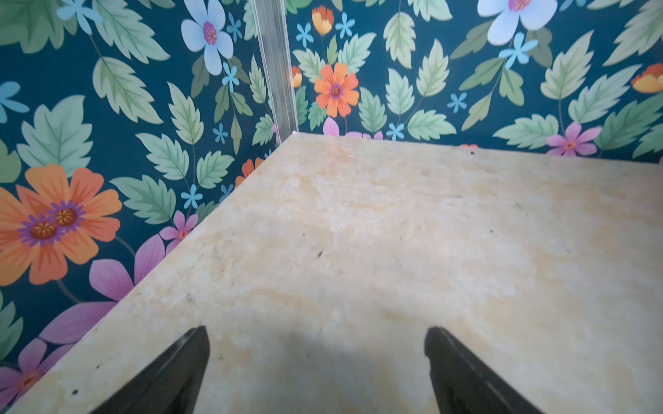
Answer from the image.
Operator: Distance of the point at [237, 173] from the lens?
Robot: approximately 418 millimeters
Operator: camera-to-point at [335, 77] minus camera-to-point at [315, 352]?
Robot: approximately 250 millimeters
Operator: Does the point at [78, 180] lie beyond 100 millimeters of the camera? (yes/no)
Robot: yes
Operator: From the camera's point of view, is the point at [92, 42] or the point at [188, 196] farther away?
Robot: the point at [188, 196]
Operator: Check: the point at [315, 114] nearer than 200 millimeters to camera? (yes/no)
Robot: no
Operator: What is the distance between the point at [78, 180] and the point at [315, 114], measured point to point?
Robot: approximately 379 millimeters
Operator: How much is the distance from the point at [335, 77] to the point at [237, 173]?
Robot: approximately 247 millimeters
